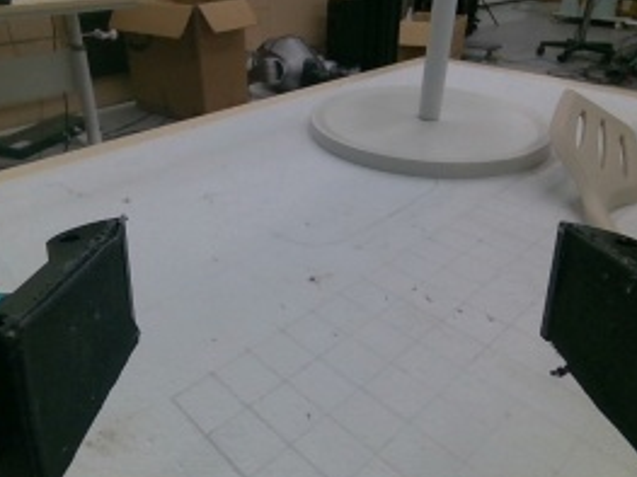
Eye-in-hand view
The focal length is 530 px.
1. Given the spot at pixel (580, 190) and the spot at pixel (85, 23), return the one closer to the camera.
the spot at pixel (580, 190)
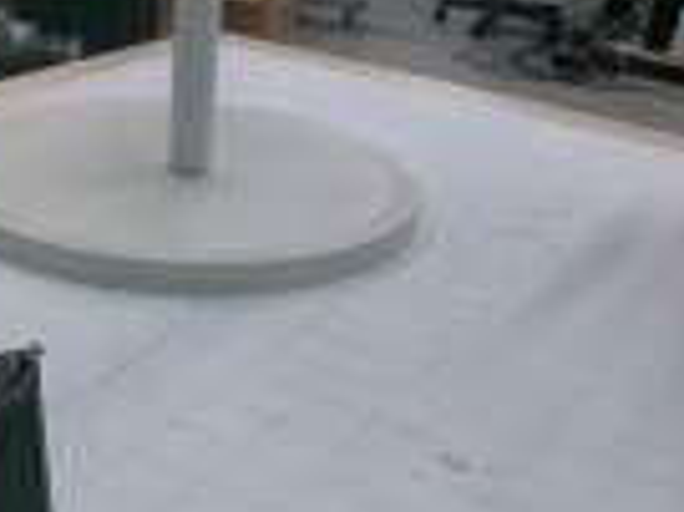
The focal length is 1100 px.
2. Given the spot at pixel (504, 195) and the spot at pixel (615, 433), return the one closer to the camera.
the spot at pixel (615, 433)
